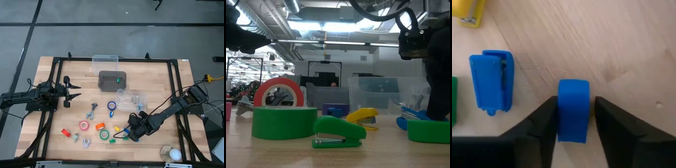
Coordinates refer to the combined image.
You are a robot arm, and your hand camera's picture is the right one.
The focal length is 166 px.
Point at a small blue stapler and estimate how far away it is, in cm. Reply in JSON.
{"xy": [573, 109], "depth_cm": 9.4}
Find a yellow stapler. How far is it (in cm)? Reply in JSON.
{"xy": [459, 3], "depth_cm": 9.6}
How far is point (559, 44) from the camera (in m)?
0.11
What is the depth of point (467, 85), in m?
0.12
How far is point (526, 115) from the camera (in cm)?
11.3
